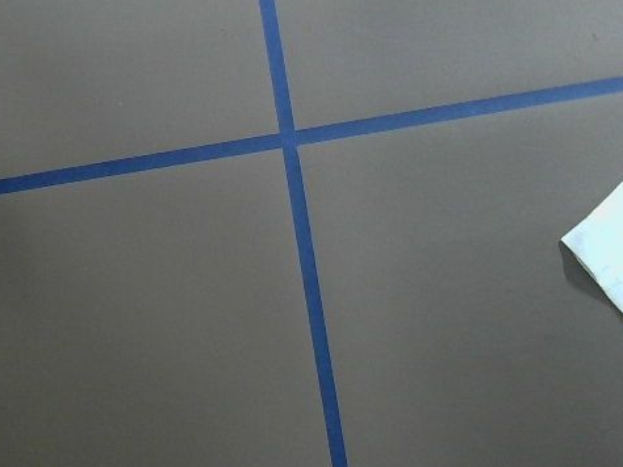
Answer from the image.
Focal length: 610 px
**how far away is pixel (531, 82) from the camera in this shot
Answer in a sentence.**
I'd estimate 39.9 cm.

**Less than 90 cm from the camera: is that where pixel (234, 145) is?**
Yes.

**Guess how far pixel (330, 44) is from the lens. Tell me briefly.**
40.2 cm or so.

